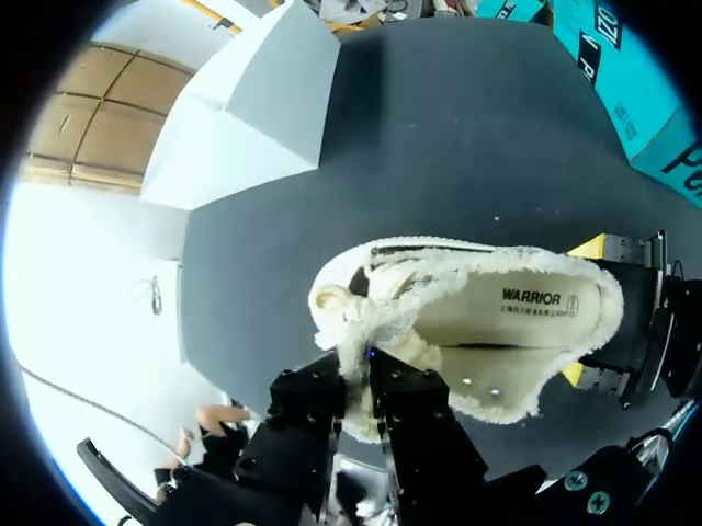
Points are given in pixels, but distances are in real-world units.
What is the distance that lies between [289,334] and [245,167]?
21.4 centimetres

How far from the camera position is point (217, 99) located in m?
0.38

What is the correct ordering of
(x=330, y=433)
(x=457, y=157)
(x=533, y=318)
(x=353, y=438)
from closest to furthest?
(x=330, y=433), (x=533, y=318), (x=457, y=157), (x=353, y=438)

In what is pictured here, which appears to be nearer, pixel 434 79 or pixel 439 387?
pixel 439 387

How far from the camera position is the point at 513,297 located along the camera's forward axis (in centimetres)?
14.6

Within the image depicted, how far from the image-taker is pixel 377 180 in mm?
225

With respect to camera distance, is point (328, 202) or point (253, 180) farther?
point (253, 180)

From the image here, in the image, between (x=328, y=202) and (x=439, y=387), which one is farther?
(x=328, y=202)

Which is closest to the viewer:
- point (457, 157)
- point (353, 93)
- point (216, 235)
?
point (457, 157)

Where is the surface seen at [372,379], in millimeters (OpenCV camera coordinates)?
(6, 45, 86)

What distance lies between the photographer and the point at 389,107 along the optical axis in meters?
0.22

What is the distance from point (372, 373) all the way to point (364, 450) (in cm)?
21.2

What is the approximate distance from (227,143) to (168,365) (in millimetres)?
1427

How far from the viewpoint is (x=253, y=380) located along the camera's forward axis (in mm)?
294

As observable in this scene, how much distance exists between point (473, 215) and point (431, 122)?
0.11 m

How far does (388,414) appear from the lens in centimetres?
6.8

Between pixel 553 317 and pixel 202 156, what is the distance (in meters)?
0.37

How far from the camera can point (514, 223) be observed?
0.544 feet

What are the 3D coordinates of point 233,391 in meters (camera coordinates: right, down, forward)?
(-0.218, 0.215, 0.322)

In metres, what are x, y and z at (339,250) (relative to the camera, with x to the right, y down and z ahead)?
(-0.019, -0.019, 0.239)

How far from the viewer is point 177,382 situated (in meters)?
0.97

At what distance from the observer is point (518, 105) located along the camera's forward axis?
15.6 cm

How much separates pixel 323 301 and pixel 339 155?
17.8cm
